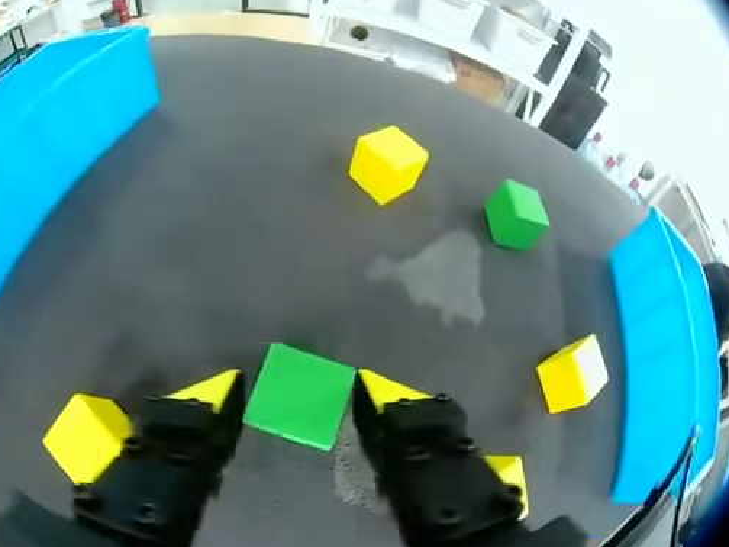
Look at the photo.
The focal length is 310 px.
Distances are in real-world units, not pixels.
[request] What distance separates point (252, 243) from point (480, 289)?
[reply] About 12.3cm.
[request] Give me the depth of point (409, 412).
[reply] About 7.9cm.
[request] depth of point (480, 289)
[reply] About 16.2cm.
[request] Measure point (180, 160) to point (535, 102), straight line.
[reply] About 166.4cm.
